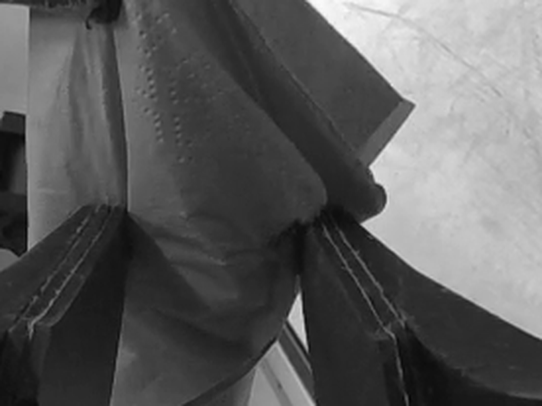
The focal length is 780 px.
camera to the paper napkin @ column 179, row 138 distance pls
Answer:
12 cm, roughly.
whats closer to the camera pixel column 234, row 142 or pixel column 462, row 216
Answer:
Pixel column 234, row 142 is closest.
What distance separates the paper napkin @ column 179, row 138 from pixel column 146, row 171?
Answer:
My estimate is 1 cm.
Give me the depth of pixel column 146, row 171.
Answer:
It's about 12 cm away.
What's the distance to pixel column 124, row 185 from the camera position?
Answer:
Depth: 13 cm.
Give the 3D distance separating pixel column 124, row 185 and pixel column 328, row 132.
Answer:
Approximately 4 cm.
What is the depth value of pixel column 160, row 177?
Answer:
Looks like 12 cm.
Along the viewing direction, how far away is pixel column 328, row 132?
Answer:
Depth: 12 cm.
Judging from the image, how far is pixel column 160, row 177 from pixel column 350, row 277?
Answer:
Estimated: 4 cm.
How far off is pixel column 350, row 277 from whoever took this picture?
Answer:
11 cm, roughly.
